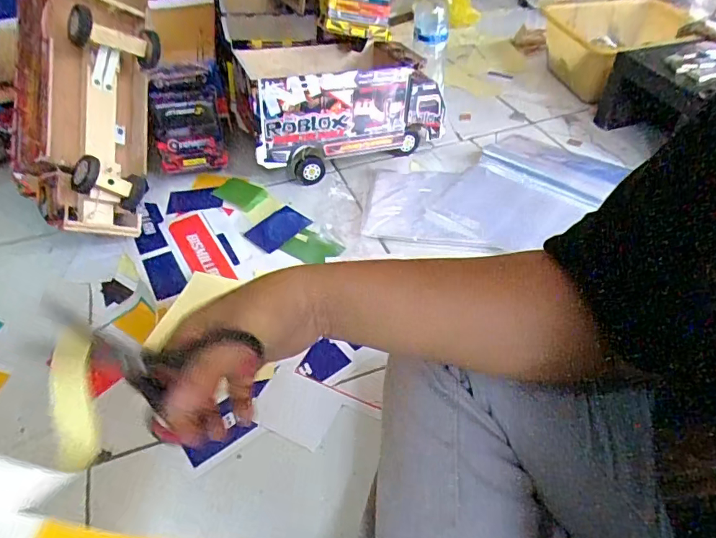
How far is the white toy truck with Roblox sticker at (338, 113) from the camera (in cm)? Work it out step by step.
Edges: (236, 118), (445, 105)
True size ≈ 34.4 cm
Apparent size = √((445 - 236)² + (118 - 105)²) = 209 px
Focal length ≈ 480 px
Depth = focal length · true size / apparent size = 480 · 34.4 / 209 = 79.0 cm
